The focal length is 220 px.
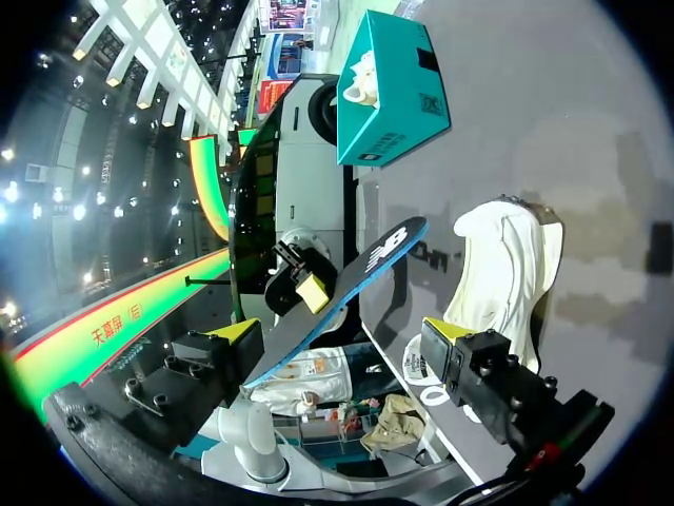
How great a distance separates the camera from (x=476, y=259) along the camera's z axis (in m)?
0.209

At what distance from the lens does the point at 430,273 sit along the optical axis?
0.437 metres

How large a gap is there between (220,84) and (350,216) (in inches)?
288.61

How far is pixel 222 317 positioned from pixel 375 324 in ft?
23.114

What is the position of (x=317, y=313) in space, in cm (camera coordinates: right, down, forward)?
(-2.3, 6.8, 20.6)

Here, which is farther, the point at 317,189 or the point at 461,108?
the point at 317,189

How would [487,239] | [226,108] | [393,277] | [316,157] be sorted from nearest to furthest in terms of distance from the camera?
[487,239]
[393,277]
[316,157]
[226,108]

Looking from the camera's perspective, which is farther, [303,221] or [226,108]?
[226,108]

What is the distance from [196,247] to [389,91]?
292.63 inches

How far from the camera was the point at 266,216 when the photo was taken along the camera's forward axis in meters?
2.538

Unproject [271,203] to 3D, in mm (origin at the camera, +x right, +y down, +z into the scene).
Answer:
(-840, -461, 2533)

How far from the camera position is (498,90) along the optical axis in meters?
0.198

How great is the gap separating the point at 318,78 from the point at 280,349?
10.766ft

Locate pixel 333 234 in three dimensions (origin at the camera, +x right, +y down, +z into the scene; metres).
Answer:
(-0.103, -0.099, 2.659)

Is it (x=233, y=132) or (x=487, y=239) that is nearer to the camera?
(x=487, y=239)

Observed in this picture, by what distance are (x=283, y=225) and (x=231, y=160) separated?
16.432ft

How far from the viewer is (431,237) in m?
0.430

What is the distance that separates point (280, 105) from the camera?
93.14 inches

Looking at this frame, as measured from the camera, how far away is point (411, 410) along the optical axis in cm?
134.0

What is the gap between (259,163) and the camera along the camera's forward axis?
2435 millimetres

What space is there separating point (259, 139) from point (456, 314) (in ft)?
9.159

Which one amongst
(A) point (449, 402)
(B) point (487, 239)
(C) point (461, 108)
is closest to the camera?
(B) point (487, 239)

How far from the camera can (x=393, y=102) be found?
300 millimetres
